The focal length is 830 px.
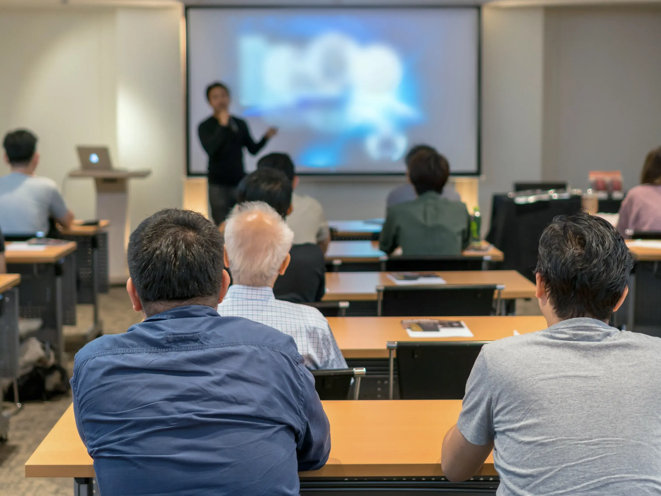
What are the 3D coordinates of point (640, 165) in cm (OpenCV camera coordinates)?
(327, -87, 877)

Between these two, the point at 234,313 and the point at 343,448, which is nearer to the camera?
the point at 343,448

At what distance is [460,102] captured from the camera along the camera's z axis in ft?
27.1

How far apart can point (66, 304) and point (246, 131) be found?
2201mm

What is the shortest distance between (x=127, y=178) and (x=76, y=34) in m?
1.84

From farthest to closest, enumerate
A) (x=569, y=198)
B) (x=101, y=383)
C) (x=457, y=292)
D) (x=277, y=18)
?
(x=277, y=18)
(x=569, y=198)
(x=457, y=292)
(x=101, y=383)

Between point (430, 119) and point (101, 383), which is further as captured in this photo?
point (430, 119)

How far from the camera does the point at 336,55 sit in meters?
8.17

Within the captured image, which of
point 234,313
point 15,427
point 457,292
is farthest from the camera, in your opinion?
point 15,427

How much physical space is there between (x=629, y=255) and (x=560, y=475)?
44 centimetres

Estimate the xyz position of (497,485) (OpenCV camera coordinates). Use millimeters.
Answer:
(394, 560, 1964)

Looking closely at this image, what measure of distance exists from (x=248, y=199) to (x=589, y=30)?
6356mm

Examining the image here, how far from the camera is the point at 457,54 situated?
26.8 ft

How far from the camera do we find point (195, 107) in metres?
8.15

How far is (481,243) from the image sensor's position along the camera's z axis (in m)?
5.23

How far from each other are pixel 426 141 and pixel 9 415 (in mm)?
5305

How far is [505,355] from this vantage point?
1.48 m

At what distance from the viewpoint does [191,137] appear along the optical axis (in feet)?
26.8

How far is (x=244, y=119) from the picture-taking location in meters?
8.18

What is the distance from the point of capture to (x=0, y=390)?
13.2ft

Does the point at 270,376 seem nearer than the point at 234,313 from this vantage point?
Yes

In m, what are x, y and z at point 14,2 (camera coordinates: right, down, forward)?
(-3.00, -2.33, 7.90)

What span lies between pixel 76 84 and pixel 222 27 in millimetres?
1658
